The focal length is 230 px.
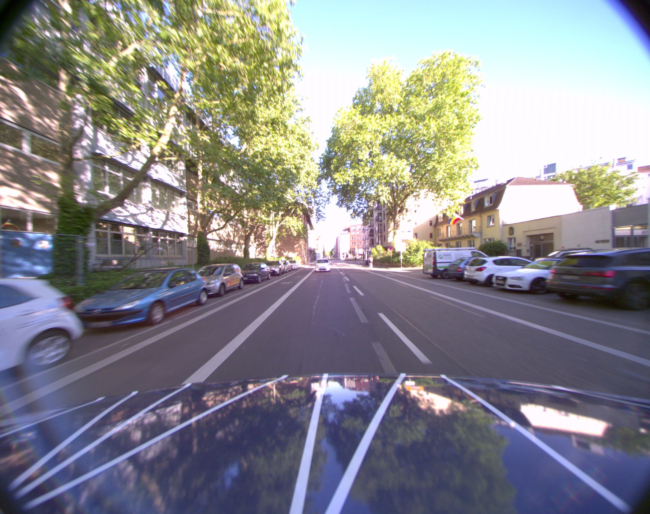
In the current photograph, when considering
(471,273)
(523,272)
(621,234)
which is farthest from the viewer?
(621,234)

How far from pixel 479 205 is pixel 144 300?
4237 centimetres

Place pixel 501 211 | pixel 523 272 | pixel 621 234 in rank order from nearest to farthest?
pixel 523 272
pixel 621 234
pixel 501 211

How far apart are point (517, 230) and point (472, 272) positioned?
939 inches

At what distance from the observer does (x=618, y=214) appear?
18742mm

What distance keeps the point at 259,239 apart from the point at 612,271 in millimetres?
48068

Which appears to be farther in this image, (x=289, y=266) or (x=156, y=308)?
(x=289, y=266)

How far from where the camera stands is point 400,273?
75.7 feet

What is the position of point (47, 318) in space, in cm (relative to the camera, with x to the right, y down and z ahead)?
(-440, 92, 360)

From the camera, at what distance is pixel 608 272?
20.6 feet

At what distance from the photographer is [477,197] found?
37.5m

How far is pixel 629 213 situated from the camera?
18006mm

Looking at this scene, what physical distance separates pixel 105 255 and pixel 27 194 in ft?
14.2

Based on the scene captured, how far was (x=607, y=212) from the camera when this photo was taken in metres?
19.3

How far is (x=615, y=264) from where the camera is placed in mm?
6295

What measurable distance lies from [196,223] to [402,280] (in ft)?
70.1

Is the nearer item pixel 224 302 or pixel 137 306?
pixel 137 306

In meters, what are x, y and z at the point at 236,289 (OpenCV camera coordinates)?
(-4.68, 1.53, 11.82)

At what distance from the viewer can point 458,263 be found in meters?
13.9

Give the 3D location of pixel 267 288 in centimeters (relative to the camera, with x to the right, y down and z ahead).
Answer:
(-335, 169, 1305)

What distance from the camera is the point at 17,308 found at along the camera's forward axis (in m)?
3.44

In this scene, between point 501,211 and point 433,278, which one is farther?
point 501,211

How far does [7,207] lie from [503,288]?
21.6 meters
